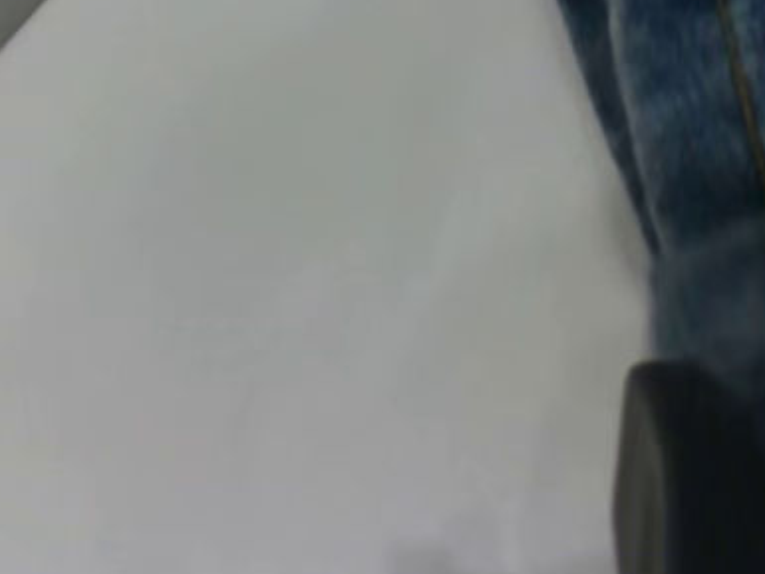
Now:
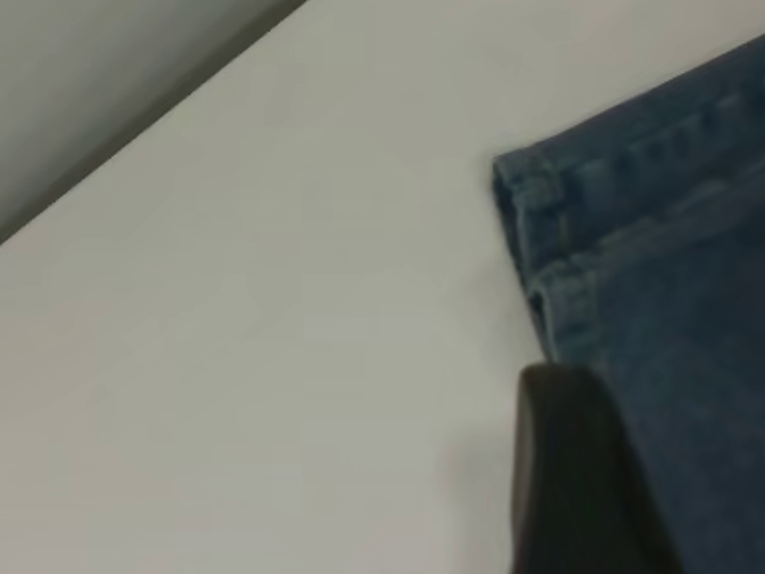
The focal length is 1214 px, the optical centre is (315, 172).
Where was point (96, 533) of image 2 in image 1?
out of view
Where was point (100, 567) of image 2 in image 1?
out of view
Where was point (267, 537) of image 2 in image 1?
out of view
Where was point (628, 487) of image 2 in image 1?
on the gripper
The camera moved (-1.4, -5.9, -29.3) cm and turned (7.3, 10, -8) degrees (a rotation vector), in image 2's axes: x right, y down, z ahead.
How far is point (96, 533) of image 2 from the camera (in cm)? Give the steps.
Same point in image 1: out of view, so can't triangulate
Depth ≈ 40.7 cm
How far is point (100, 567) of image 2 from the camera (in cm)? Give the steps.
Same point in image 1: out of view, so can't triangulate
Depth ≈ 40.4 cm
